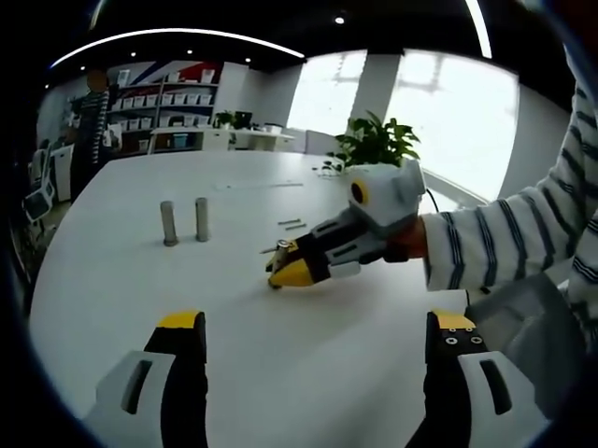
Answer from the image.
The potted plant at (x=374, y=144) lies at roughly 83 cm from the camera.
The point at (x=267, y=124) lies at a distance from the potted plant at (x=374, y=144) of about 357 cm.
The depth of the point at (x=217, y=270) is 23 cm.
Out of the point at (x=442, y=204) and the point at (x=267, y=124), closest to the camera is the point at (x=442, y=204).
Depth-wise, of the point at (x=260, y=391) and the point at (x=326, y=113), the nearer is the point at (x=260, y=391).
